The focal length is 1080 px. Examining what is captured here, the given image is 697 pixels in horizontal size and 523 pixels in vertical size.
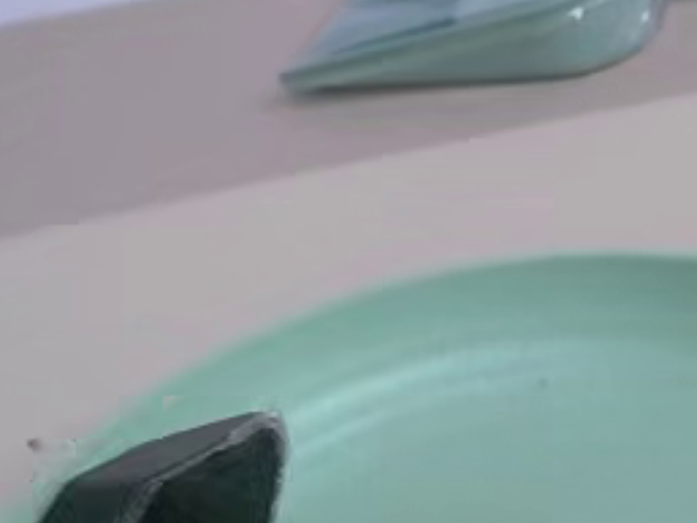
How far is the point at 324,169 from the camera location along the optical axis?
323 mm

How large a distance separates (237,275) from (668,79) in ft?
0.500

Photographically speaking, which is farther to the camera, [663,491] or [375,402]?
[375,402]

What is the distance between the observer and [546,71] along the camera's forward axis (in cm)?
34.5

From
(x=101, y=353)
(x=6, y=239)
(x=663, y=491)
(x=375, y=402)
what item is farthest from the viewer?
(x=6, y=239)

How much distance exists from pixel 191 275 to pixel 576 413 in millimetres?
118

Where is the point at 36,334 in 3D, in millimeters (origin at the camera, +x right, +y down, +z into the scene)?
(-73, 18, 271)

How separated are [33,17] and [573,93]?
0.246 meters

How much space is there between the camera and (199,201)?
0.319m

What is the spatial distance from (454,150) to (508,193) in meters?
0.034

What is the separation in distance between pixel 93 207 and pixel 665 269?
176mm

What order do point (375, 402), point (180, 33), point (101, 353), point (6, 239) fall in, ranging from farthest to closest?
1. point (180, 33)
2. point (6, 239)
3. point (101, 353)
4. point (375, 402)

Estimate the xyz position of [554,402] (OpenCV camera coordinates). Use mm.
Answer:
(40, 28, 206)

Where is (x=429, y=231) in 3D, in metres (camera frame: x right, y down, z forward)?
(0.022, -0.008, 0.280)

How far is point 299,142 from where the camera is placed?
0.342 meters

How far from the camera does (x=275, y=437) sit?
103 mm

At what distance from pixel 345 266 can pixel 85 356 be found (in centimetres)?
6.4

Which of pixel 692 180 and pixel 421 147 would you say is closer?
pixel 692 180

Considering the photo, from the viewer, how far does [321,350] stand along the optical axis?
22.1 centimetres

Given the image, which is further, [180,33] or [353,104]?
[180,33]

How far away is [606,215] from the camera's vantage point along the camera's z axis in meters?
0.269

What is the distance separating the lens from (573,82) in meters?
0.342

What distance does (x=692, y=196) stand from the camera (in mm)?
268
